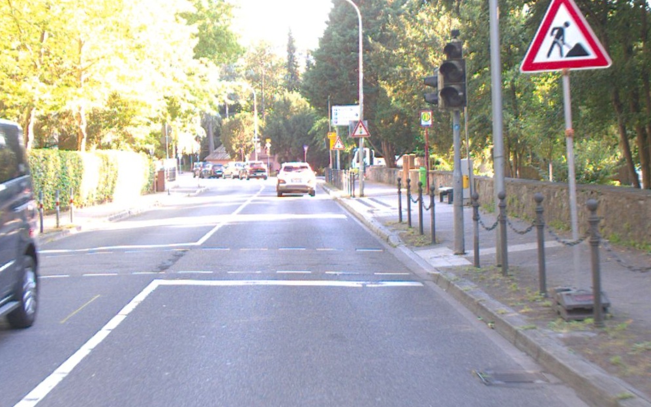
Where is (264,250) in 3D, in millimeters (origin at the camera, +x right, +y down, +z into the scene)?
(-1107, 807, 19197)

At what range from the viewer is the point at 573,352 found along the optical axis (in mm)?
8325

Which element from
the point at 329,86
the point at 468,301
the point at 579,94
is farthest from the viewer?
the point at 329,86

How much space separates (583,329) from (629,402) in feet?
8.62

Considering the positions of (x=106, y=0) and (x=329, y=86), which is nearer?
(x=106, y=0)

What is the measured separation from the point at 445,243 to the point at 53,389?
12.8m

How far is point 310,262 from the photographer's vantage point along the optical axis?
55.0ft

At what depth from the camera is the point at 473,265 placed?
15.9 meters

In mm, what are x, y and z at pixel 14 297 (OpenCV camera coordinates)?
(-2895, 828, 9789)

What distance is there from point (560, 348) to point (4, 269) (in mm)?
4838

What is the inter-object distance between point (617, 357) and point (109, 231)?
20546mm

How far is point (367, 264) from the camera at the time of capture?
16.7 meters

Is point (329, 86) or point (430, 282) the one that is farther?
point (329, 86)

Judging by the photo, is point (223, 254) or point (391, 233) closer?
point (223, 254)

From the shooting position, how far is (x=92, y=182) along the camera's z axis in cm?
3928

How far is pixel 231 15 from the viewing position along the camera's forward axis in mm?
65403

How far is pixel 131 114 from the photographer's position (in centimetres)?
5432

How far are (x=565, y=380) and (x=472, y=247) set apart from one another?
10403 millimetres

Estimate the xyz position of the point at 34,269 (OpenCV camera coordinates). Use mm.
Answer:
(-2951, 641, 10663)

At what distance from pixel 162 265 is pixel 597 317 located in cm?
868

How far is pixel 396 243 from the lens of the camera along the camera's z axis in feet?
67.0

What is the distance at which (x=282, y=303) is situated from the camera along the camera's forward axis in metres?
11.9

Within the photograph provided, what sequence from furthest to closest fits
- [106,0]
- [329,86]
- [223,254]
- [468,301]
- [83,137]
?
[329,86]
[83,137]
[106,0]
[223,254]
[468,301]
